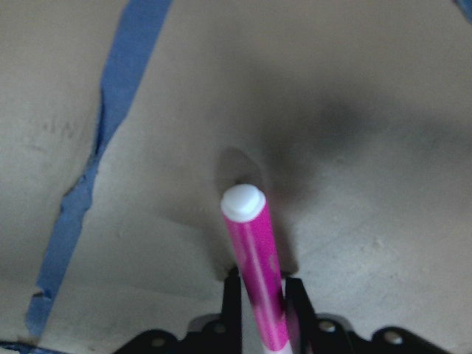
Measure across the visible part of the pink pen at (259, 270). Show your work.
Physical size ≈ 1.5 cm
Opposite edges: (242, 275), (278, 265)
Size in the image = √((278 - 242)² + (275 - 265)²) = 37 px
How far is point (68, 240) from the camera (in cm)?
13.3
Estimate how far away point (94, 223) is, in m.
0.128
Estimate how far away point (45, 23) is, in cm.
8.4
